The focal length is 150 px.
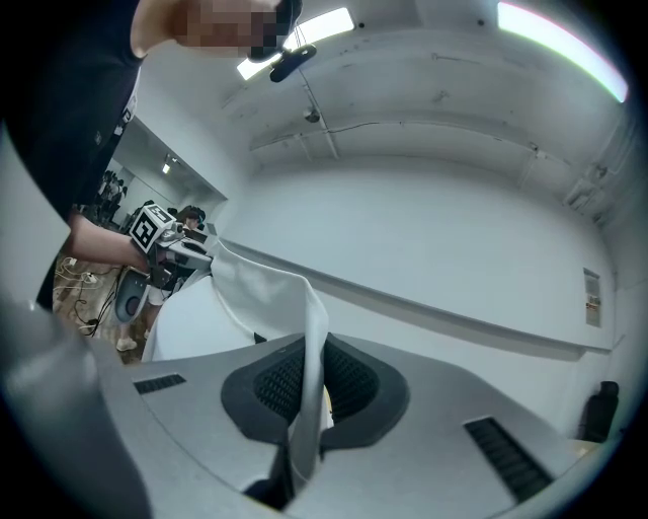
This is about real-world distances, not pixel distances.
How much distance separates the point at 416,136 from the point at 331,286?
182.6 centimetres

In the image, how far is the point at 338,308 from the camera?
50.54 inches

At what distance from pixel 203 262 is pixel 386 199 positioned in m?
1.52

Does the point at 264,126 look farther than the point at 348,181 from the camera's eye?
Yes

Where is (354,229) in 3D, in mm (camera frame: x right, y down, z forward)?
(282, -260, 1378)

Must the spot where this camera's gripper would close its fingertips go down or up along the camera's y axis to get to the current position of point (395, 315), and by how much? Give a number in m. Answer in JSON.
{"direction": "down", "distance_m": 0.395}

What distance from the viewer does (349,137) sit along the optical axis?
5.282 ft

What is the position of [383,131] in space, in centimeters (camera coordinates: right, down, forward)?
(66.3, -142.0, 137.3)

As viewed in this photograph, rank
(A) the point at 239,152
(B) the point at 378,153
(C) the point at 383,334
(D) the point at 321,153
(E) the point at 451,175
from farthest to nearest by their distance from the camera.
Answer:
(A) the point at 239,152 > (D) the point at 321,153 > (B) the point at 378,153 > (E) the point at 451,175 > (C) the point at 383,334

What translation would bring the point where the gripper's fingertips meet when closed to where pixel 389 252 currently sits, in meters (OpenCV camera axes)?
(0.531, -0.093, 1.072)

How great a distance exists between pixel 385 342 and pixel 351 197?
1388 millimetres

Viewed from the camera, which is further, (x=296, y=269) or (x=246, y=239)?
(x=246, y=239)

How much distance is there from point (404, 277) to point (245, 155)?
315.7cm

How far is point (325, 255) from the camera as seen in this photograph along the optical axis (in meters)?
1.39

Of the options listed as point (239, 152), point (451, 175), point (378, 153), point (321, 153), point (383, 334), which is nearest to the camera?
point (383, 334)

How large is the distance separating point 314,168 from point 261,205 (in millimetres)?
930

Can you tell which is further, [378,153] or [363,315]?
[378,153]

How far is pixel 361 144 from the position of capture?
5.375ft

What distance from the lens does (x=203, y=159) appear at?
1786mm

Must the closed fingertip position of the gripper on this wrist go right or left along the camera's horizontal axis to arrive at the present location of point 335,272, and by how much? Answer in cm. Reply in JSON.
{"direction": "right", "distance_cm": 10.5}

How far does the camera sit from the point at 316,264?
4.564 ft

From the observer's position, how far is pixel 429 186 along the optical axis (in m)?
1.26

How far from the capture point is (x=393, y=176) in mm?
1454

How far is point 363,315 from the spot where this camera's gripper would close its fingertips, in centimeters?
120.0

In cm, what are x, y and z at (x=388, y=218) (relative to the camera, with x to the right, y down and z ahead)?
(57.5, -35.3, 129.5)

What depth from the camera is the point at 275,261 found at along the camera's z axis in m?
1.67

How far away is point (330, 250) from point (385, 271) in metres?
0.51
